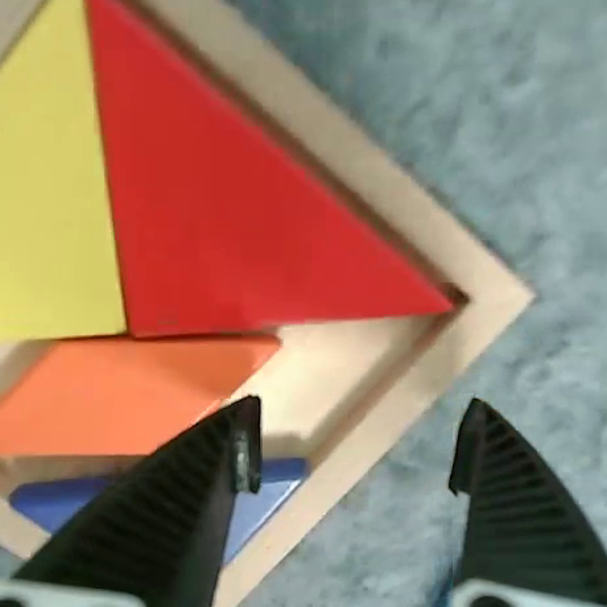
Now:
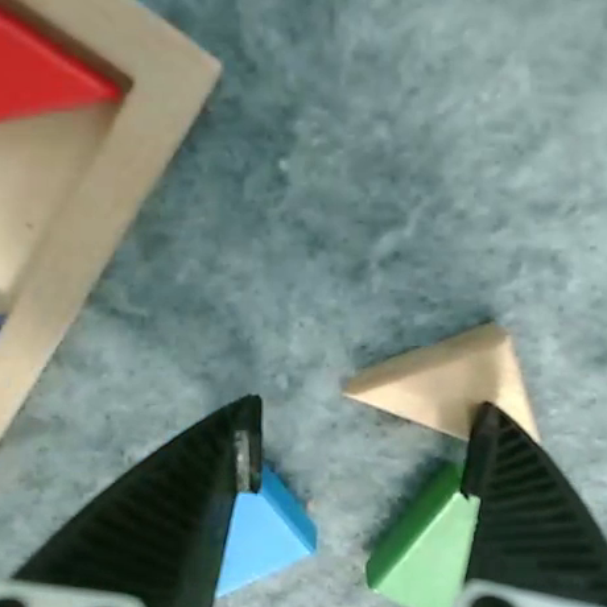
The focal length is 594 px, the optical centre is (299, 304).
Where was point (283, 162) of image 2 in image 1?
[550, 363]
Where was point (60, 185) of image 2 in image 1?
[377, 362]
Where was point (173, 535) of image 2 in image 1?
on the gripper
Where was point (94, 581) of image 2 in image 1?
on the gripper
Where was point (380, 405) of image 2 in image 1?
hidden
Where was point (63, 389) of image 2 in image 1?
[326, 523]
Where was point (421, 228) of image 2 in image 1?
out of view
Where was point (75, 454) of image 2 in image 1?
[318, 581]
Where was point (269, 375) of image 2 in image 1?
hidden
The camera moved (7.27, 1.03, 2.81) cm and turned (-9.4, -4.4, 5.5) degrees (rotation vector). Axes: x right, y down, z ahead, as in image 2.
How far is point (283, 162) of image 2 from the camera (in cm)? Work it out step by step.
In image 1: (550, 363)
Lens distortion: small
Corrected for the turn = (550, 363) rotated by (9.4, 4.4, -5.5) degrees = (606, 238)
Parallax in x = 606 − 283 = 323 px
Pixels from centre = 606 − 299 = 307 px
Depth = (focal length × move right − pixels from centre × move ahead) ÷ parallax = (594 × 7.27 − 307 × 2.81) ÷ 323 = (4318.38 − 862.67) ÷ 323 = 3455.71 ÷ 323 = 10.7 cm
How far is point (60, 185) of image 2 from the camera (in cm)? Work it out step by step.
In image 1: (377, 362)
Lens distortion: small
Corrected for the turn = (377, 362) rotated by (9.4, 4.4, -5.5) degrees = (424, 254)
Parallax in x = 424 − 60 = 364 px
Pixels from centre = 424 − 299 = 125 px
Depth = (focal length × move right − pixels from centre × move ahead) ÷ parallax = (594 × 7.27 − 125 × 2.81) ÷ 364 = (4318.38 − 351.25) ÷ 364 = 3967.13 ÷ 364 = 10.9 cm
